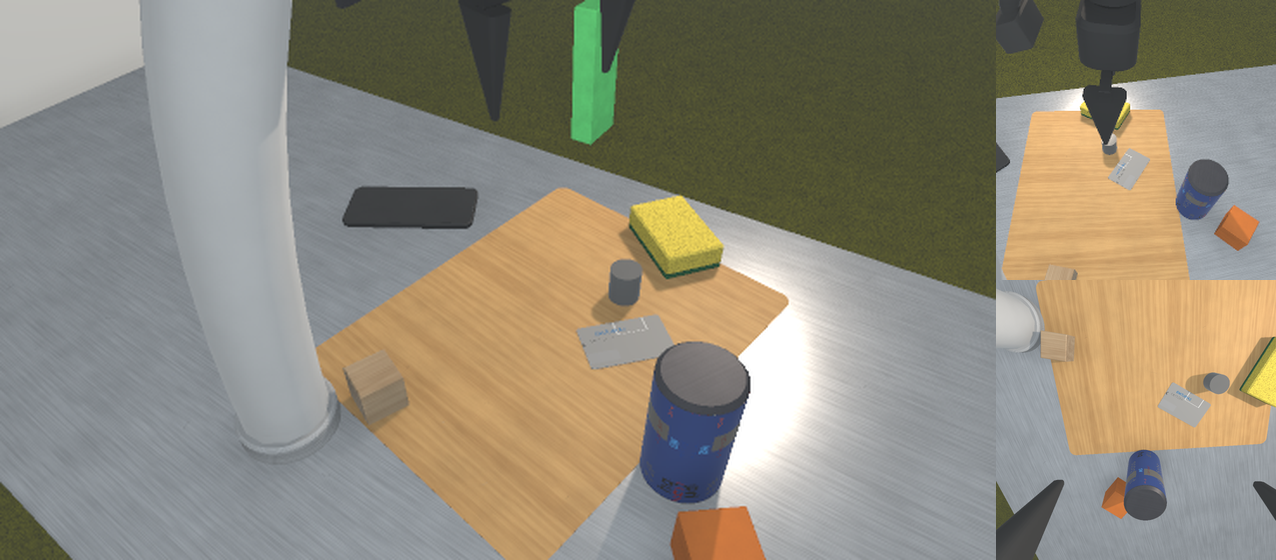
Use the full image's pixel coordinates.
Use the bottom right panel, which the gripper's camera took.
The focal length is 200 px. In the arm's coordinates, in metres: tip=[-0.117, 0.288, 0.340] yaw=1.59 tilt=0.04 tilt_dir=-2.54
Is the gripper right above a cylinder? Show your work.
Cylinder: pixel (1216, 383)
Where the gripper would land: (1146, 390)
Error right in the image ≈ 0.113 m
Error up in the image ≈ 0.020 m
Image right, in the arm's axes = (cos(yaw), sin(yaw)) = (cos(1.59), sin(1.59)) = (-0.019, 1.000)
Image up, in the arm's axes = (-sin(yaw), cos(yaw)) = (-1.000, -0.019)
Move = error right · image right + error up · image up = 0.113 · (-0.019, 1.000) + 0.020 · (-1.000, -0.019) = (-0.022, 0.113) m
Target = tip + move = (-0.117, 0.288) + (-0.022, 0.113) = (-0.139, 0.401) m
Length of the move = √((-0.022)² + 0.113²) = 0.115 m
Lined up (within 0.02 m)? 0.115 ≥ 0.02, so no
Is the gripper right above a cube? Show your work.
Cube: pixel (1057, 346)
Where the gripper would land: (1146, 390)
Error right in the image ≈ -0.142 m
Error up in the image ≈ 0.074 m
Image right, in the arm's axes = (cos(yaw), sin(yaw)) = (cos(1.59), sin(1.59)) = (-0.019, 1.000)
Image up, in the arm's axes = (-sin(yaw), cos(yaw)) = (-1.000, -0.019)
Move = error right · image right + error up · image up = -0.142 · (-0.019, 1.000) + 0.074 · (-1.000, -0.019) = (-0.071, -0.143) m
Target = tip + move = (-0.117, 0.288) + (-0.071, -0.143) = (-0.188, 0.145) m
Length of the move = √((-0.071)² + (-0.143)²) = 0.160 m
Lined up (within 0.02 m)? 0.160 ≥ 0.02, so no
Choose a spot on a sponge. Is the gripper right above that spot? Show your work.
Sponge: pixel (1263, 376)
Where the gripper would land: (1146, 390)
Error right in the image ≈ 0.190 m
Error up in the image ≈ 0.030 m
Image right, in the arm's axes = (cos(yaw), sin(yaw)) = (cos(1.59), sin(1.59)) = (-0.019, 1.000)
Image up, in the arm's axes = (-sin(yaw), cos(yaw)) = (-1.000, -0.019)
Move = error right · image right + error up · image up = 0.190 · (-0.019, 1.000) + 0.030 · (-1.000, -0.019) = (-0.034, 0.189) m
Target = tip + move = (-0.117, 0.288) + (-0.034, 0.189) = (-0.151, 0.477) m
Length of the move = √((-0.034)² + 0.189²) = 0.192 m
Lined up (within 0.02 m)? 0.192 ≥ 0.02, so no
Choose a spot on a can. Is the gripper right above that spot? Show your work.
Can: pixel (1144, 486)
Where the gripper would land: (1146, 390)
Error right in the image ≈ -0.002 m
Error up in the image ≈ -0.121 m
Image right, in the arm's axes = (cos(yaw), sin(yaw)) = (cos(1.59), sin(1.59)) = (-0.019, 1.000)
Image up, in the arm's axes = (-sin(yaw), cos(yaw)) = (-1.000, -0.019)
Move = error right · image right + error up · image up = -0.002 · (-0.019, 1.000) + (-0.121) · (-1.000, -0.019) = (0.121, 0.000) m
Target = tip + move = (-0.117, 0.288) + (0.121, 0.000) = (0.004, 0.288) m
Length of the move = √(0.121² + 0.000²) = 0.121 m
Lined up (within 0.02 m)? 0.121 ≥ 0.02, so no
